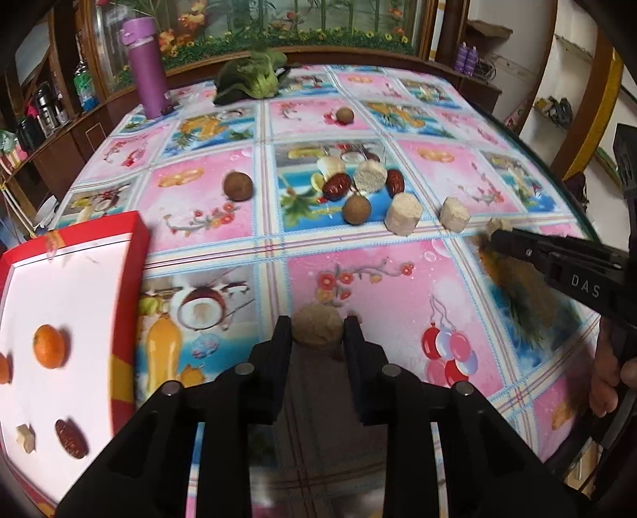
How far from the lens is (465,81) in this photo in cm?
91.0

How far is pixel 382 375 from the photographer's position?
74 mm

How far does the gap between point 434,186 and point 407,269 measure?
11.1 cm

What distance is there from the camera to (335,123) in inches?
10.85

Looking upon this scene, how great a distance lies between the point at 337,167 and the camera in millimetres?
221

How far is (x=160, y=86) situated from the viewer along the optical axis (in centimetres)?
29.0

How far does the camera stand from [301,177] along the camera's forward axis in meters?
0.21

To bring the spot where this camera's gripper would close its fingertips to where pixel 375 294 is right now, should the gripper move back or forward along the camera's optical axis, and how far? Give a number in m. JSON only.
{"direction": "forward", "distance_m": 0.019}

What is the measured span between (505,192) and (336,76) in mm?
396

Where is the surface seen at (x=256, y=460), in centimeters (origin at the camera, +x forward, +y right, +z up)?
(9.2, -3.0, -10.1)

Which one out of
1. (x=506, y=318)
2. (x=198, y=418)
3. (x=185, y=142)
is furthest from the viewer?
(x=185, y=142)

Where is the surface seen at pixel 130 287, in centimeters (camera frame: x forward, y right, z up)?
(12.8, -12.3, -1.6)

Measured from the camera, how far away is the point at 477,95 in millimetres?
990

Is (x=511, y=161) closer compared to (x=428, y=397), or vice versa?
(x=428, y=397)

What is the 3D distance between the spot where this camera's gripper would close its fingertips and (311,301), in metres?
0.02

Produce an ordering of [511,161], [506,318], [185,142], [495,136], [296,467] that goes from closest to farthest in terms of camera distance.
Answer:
[296,467]
[506,318]
[185,142]
[511,161]
[495,136]

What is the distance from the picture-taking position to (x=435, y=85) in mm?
424

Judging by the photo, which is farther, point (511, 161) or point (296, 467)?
point (511, 161)

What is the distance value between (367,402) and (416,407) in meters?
0.02

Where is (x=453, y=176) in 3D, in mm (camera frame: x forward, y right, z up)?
(229, 153, 96)

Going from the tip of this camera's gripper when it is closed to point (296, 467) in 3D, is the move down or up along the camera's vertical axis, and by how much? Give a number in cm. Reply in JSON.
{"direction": "down", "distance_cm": 6.9}

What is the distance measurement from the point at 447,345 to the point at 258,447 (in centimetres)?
12.4

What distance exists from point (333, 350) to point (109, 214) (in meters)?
0.26

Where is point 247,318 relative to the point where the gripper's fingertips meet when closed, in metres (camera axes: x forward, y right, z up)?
(0.008, -0.040, 0.002)

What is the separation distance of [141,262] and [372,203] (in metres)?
0.19

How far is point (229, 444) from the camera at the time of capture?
1.81 inches

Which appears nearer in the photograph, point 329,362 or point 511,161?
point 329,362
